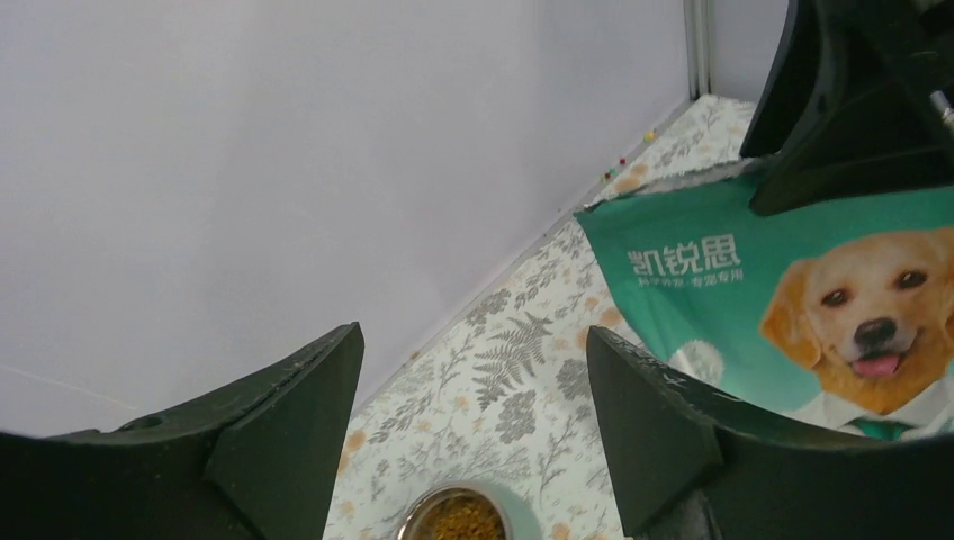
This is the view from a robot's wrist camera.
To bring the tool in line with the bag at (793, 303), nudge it right.
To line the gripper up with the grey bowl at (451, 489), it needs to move 28mm to the left.
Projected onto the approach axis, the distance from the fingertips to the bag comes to 88mm.
